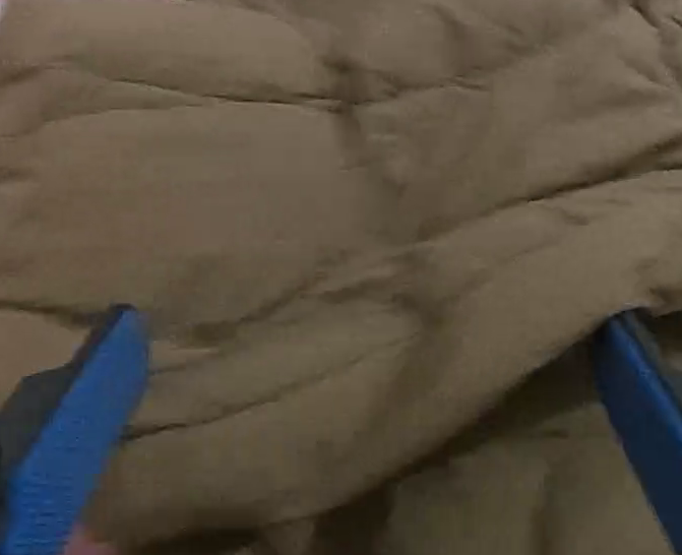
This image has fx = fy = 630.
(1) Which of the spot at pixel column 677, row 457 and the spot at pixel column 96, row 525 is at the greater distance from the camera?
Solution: spot at pixel column 96, row 525
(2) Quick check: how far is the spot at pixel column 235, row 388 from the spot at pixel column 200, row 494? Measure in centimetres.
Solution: 2.7
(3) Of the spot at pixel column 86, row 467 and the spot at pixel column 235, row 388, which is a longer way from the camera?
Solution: spot at pixel column 235, row 388
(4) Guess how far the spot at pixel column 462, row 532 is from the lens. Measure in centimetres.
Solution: 15.8
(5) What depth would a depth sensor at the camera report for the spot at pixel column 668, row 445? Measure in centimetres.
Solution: 8.4
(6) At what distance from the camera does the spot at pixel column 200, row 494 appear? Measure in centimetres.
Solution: 13.9
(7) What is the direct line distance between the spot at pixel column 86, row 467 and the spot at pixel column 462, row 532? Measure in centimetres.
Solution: 10.4
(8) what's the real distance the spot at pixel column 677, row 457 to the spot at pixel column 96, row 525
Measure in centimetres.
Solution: 13.0
